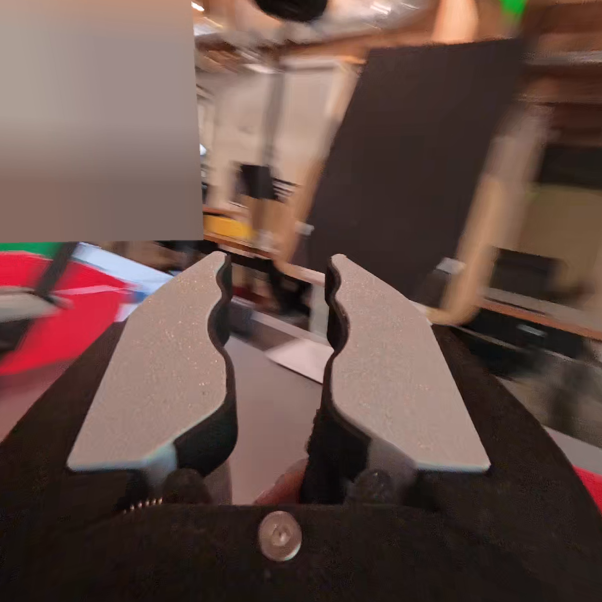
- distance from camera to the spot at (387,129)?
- approx. 632 mm
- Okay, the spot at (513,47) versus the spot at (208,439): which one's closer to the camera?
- the spot at (208,439)
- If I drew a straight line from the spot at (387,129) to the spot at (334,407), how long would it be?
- approx. 657 mm
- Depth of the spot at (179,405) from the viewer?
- approx. 72 mm
